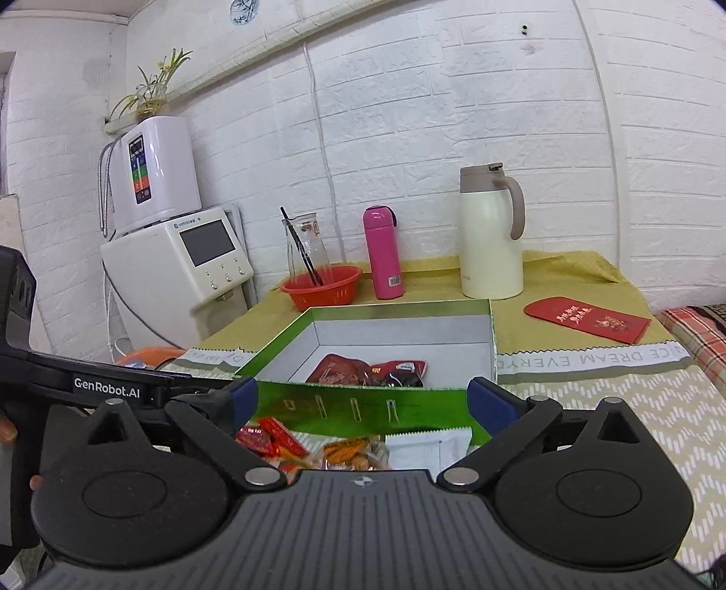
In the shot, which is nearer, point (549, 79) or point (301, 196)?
point (549, 79)

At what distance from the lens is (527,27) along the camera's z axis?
1.653ft

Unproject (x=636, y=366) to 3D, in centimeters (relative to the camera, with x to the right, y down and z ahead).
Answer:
(34.0, 8.9, 31.5)

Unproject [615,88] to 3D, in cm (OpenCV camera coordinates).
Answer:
(54.8, -45.2, 47.8)

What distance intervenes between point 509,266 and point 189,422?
62.7 centimetres

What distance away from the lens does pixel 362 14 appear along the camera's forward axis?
1.985 feet

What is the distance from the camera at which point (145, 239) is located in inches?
28.72

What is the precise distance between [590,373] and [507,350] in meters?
0.126

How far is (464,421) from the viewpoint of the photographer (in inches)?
10.94

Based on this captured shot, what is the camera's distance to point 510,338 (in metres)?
0.468

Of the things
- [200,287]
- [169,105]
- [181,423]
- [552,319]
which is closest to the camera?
[181,423]

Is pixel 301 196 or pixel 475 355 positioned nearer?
pixel 475 355

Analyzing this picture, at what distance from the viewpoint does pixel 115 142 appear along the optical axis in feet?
2.261

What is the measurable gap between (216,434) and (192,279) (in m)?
0.758

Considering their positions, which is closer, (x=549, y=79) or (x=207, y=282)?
(x=549, y=79)

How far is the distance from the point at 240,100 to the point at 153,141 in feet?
0.879

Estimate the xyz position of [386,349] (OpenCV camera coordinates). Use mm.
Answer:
(32, 81, 504)

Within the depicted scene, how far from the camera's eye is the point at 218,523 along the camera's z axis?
0.039 meters

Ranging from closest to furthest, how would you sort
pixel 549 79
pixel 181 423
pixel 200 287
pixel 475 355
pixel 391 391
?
pixel 181 423 → pixel 391 391 → pixel 475 355 → pixel 549 79 → pixel 200 287

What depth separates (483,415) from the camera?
0.120m

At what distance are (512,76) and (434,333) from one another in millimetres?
575

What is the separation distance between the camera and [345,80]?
68.3cm

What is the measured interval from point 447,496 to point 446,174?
0.729 m
